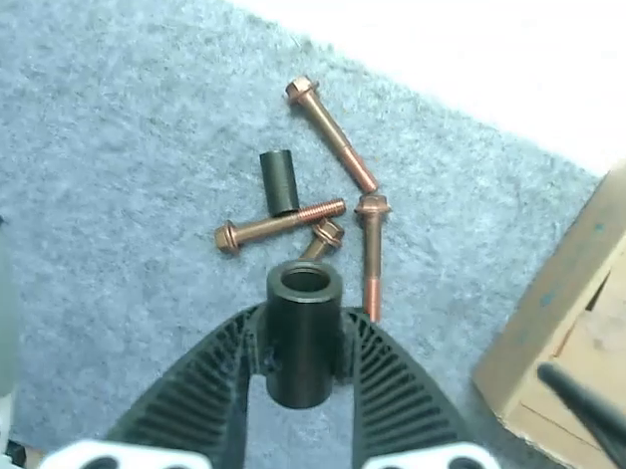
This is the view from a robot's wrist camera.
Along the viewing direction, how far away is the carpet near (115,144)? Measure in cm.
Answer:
26.8 cm
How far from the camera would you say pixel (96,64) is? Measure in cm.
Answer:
26.6 cm
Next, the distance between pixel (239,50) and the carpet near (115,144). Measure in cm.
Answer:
9.2 cm
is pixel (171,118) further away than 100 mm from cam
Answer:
yes
